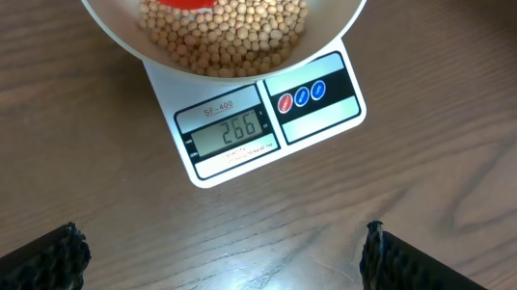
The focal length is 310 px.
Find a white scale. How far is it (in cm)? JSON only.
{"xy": [242, 125], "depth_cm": 24.2}
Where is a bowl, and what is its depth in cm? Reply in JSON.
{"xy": [333, 21], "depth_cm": 21.5}
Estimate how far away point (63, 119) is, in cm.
24.9
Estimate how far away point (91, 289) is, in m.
0.240
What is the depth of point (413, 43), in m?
0.280
